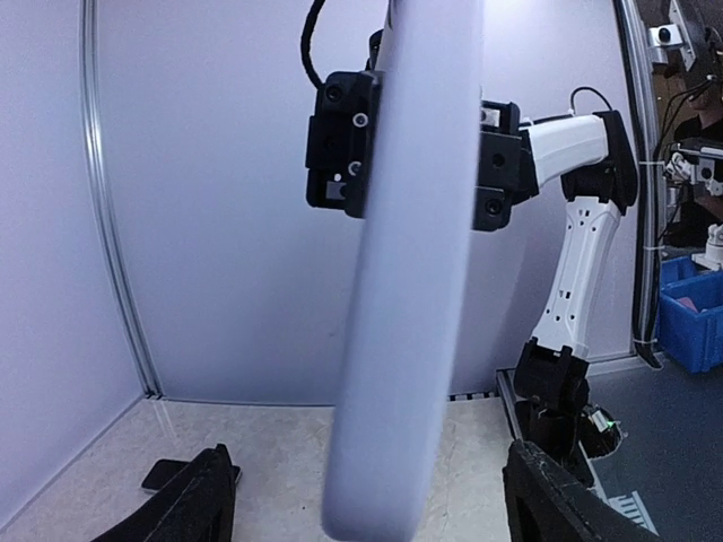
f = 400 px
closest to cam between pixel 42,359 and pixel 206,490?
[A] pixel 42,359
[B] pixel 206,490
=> [B]
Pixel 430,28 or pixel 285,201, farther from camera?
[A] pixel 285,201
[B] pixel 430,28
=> [A]
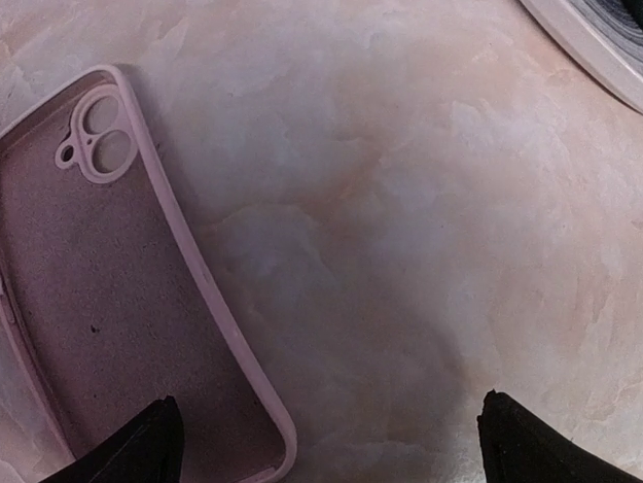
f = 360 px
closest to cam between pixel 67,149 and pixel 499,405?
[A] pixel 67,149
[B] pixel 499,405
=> [B]
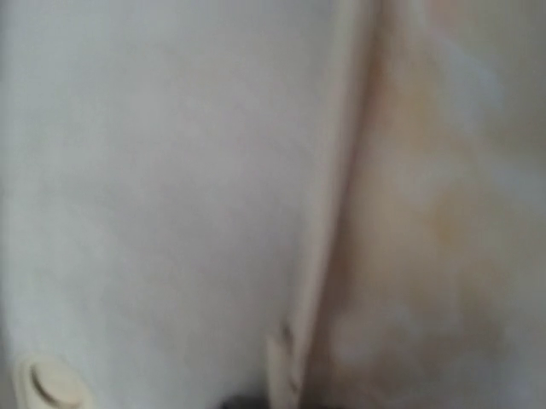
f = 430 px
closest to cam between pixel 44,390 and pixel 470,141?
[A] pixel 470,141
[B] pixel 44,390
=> [A]
